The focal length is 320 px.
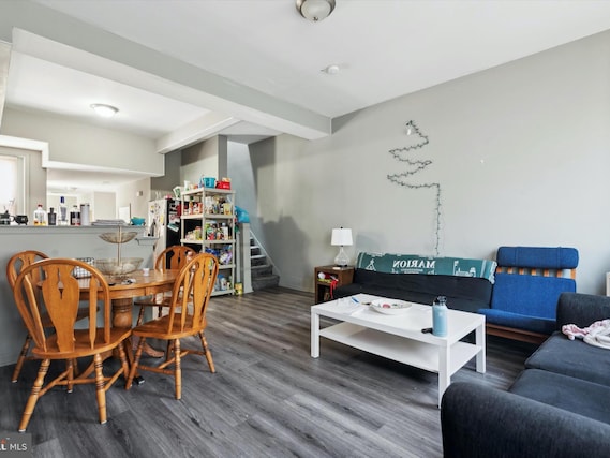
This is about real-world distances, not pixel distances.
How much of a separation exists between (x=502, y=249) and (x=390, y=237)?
1317 millimetres

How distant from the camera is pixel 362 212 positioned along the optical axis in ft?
14.9

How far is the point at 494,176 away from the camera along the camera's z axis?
339cm

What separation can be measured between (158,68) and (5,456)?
117 inches

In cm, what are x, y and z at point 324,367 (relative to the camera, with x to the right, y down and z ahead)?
(15, 109, 248)

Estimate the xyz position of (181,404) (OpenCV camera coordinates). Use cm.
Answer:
(-76, 109, 194)

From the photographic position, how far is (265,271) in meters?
5.85

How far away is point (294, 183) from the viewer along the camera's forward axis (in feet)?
18.0

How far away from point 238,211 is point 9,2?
363cm

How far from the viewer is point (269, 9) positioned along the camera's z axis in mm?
2410

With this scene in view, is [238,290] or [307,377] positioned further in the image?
[238,290]

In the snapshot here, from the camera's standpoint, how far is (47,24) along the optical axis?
2.33 m

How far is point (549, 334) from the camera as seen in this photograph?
250 cm

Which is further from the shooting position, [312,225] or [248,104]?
[312,225]

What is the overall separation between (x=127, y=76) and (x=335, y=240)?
291cm

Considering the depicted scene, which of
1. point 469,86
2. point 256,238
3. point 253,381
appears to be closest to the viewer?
point 253,381

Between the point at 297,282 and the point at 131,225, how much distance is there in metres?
2.95

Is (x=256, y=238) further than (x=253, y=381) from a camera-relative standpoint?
Yes

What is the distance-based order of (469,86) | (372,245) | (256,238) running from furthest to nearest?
1. (256,238)
2. (372,245)
3. (469,86)

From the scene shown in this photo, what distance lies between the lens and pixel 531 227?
318cm

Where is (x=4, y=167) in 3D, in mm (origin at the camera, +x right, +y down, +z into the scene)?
(-4868, -990, 5040)

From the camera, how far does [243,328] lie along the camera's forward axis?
11.1 feet

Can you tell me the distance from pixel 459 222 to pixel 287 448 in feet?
9.87
